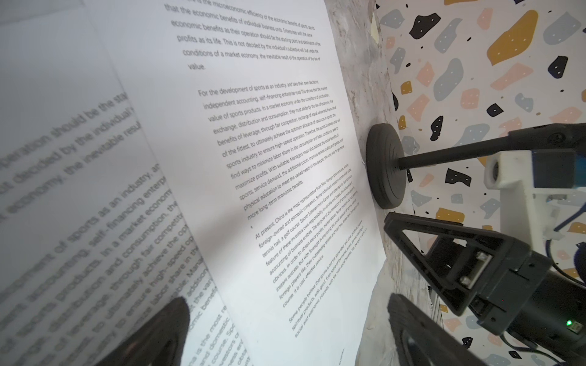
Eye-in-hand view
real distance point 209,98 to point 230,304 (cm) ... 10.6
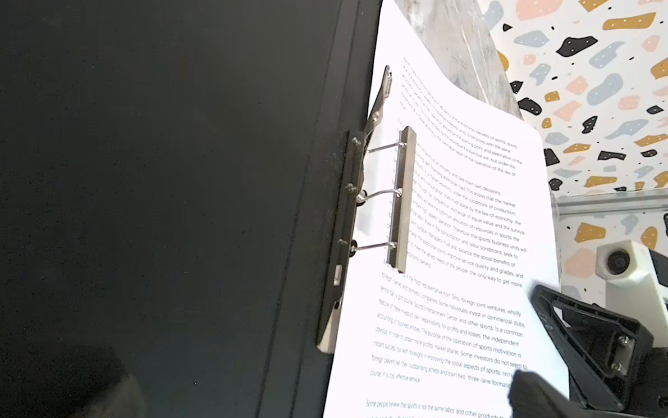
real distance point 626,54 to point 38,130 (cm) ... 63.1
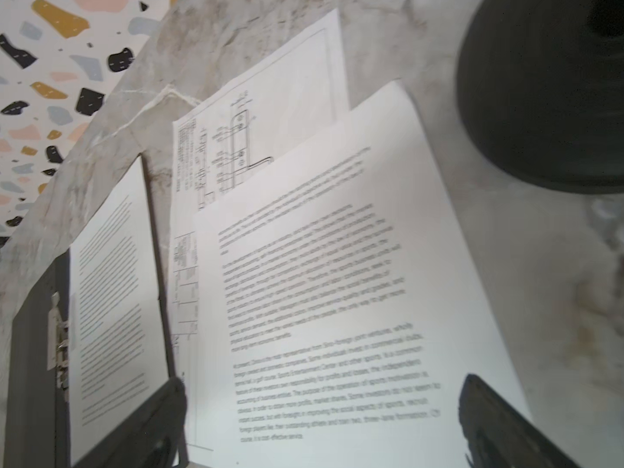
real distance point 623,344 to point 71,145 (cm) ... 74.8
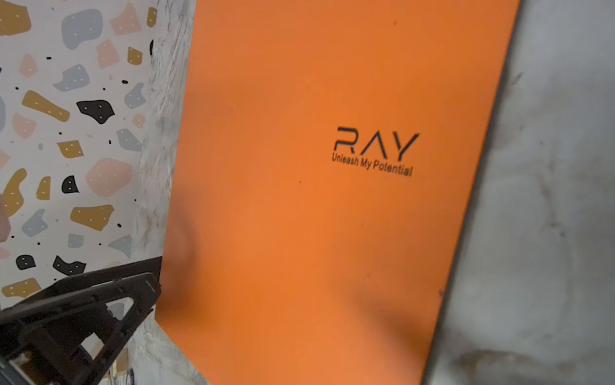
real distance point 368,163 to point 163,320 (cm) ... 23.6
